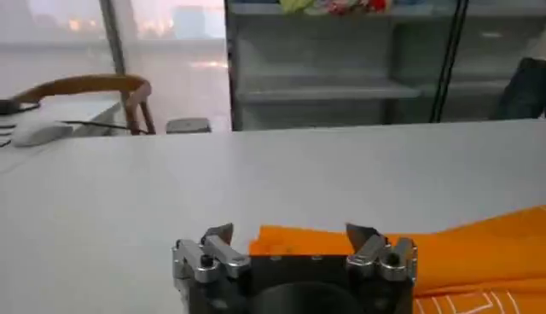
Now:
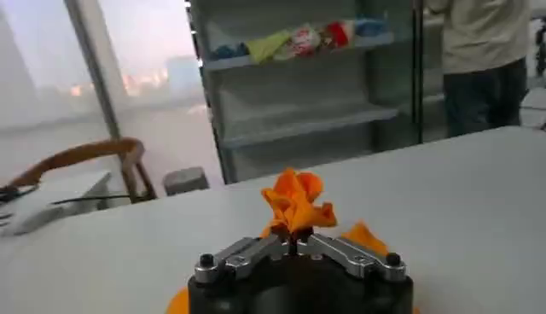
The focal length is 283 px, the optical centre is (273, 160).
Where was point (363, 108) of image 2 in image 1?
[384, 84]
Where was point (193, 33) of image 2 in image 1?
out of view
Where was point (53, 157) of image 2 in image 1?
[52, 83]
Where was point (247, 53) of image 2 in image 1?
[277, 1]
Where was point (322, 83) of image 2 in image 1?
[345, 50]
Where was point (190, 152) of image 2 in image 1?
[197, 101]
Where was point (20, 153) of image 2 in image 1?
[16, 72]
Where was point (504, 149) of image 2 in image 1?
[544, 139]
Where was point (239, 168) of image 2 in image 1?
[245, 126]
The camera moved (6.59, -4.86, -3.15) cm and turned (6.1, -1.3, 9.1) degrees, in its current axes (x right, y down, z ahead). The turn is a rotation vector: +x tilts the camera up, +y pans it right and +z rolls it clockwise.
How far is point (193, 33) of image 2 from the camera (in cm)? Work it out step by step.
Same point in image 1: out of view, so can't triangulate
Depth ≈ 110.4 cm
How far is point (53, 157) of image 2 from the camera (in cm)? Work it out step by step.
Same point in image 1: (52, 83)
Lens distortion: small
Corrected for the turn = (52, 83) rotated by (-6.1, 1.3, -9.1) degrees = (59, 149)
Disparity in y = 149 − 157 = -8 px, too small to triangulate
Depth ≈ 154.7 cm
